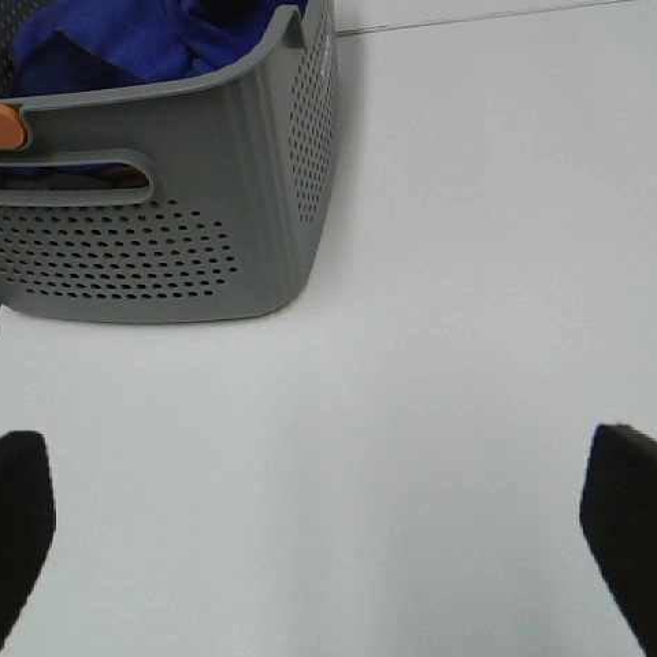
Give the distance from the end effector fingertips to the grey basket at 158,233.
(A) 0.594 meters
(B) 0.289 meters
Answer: (B) 0.289 meters
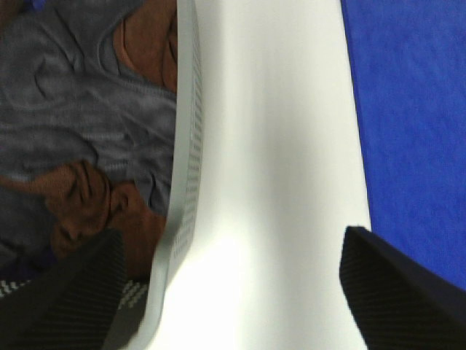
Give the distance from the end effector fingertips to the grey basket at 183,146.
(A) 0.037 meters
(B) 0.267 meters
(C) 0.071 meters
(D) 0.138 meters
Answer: (D) 0.138 meters
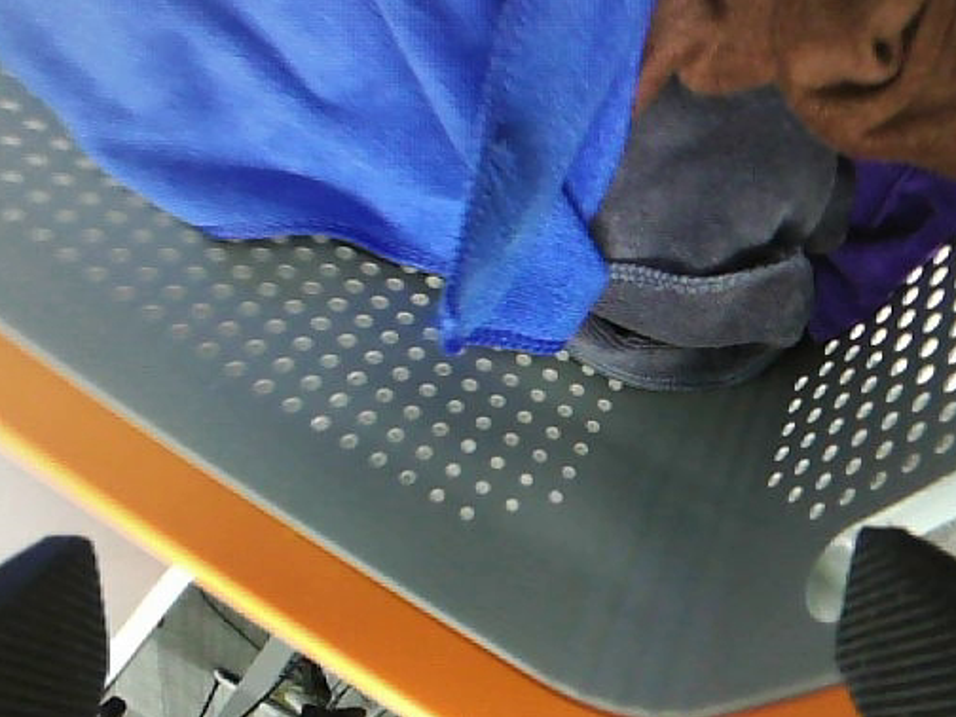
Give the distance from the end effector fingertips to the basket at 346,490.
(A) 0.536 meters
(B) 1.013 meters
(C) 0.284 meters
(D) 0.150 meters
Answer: (D) 0.150 meters
